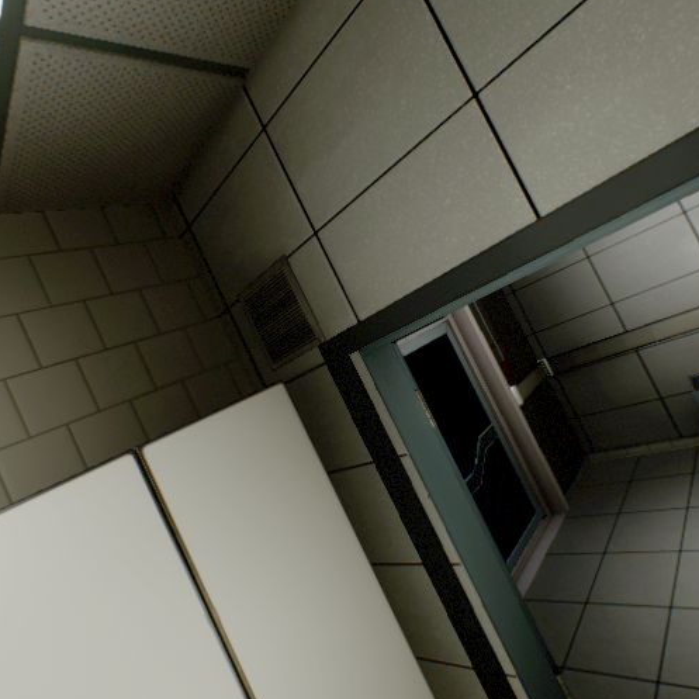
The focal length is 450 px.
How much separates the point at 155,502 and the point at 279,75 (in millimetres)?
1580

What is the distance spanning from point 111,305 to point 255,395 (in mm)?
930

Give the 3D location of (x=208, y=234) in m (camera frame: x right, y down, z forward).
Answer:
(-0.71, -0.60, 2.33)

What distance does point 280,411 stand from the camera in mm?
1833

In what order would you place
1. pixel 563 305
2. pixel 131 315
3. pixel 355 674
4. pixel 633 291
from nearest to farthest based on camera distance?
pixel 355 674, pixel 131 315, pixel 633 291, pixel 563 305

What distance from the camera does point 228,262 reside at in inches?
90.0

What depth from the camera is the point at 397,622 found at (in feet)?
6.09

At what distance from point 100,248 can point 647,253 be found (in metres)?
4.09

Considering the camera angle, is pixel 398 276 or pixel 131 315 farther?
pixel 131 315

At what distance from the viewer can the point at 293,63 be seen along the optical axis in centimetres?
164

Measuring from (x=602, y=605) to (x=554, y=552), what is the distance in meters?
0.75

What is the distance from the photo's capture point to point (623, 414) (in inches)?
168

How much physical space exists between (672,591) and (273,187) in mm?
3173

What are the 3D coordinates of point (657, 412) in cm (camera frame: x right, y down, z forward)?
(289, 58, 406)

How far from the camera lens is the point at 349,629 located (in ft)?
5.65

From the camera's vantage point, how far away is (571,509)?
157 inches

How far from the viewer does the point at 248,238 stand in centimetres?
213

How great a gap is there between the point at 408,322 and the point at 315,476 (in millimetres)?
722

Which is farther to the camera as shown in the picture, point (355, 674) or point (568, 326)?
point (568, 326)

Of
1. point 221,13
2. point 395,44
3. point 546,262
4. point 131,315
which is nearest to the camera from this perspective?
point 546,262

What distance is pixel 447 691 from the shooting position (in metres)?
2.17

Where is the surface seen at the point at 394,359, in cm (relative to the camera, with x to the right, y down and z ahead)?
(21, 4, 200)

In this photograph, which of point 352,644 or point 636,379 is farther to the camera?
point 636,379
